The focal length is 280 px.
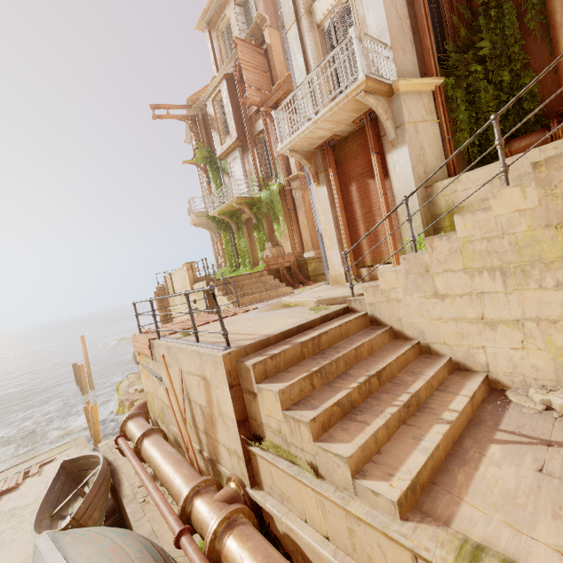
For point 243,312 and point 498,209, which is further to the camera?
point 243,312

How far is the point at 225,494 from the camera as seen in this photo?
423 cm

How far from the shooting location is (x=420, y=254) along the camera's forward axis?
15.7 feet

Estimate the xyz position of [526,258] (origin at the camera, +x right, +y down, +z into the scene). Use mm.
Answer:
(3251, -300, 3784)

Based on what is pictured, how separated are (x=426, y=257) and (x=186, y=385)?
493cm

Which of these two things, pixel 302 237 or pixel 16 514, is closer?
pixel 16 514

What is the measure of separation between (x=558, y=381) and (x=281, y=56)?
58.9 feet

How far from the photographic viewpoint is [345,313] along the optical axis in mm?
5983

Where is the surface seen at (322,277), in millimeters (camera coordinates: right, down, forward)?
(2180, -209, 14998)

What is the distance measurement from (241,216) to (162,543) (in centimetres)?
1703

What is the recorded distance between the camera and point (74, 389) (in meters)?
31.2

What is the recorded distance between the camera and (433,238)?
458cm

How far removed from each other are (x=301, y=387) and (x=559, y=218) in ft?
12.6

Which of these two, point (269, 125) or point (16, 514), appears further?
point (269, 125)

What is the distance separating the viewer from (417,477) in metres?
2.75

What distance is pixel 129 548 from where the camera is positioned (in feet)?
13.4

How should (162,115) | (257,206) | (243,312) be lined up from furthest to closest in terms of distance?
(162,115), (257,206), (243,312)

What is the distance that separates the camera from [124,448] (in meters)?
6.43

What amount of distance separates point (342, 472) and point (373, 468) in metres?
0.32

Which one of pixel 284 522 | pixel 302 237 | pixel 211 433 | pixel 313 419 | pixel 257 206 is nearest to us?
pixel 313 419

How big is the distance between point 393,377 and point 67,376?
4688cm

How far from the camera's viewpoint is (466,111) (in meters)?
7.00

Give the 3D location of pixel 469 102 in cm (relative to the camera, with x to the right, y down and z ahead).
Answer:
(465, -443, 703)
